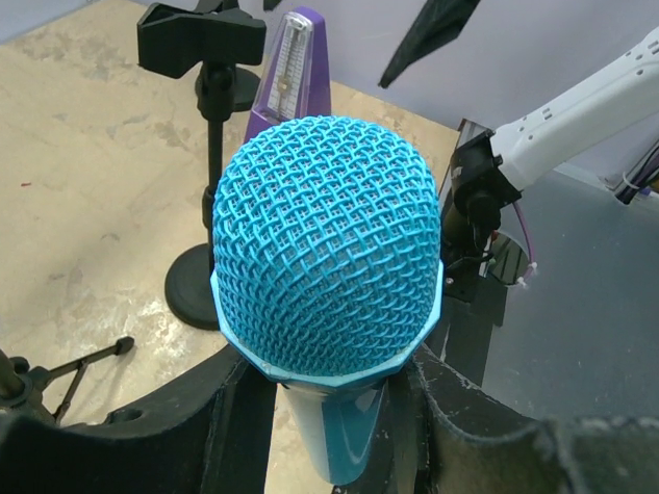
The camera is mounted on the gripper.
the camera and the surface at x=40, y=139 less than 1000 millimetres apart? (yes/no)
yes
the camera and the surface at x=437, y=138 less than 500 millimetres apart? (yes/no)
no
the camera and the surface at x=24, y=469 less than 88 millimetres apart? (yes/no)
yes
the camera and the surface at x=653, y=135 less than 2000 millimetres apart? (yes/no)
yes
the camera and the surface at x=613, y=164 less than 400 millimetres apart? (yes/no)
no
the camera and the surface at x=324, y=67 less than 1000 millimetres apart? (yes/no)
yes
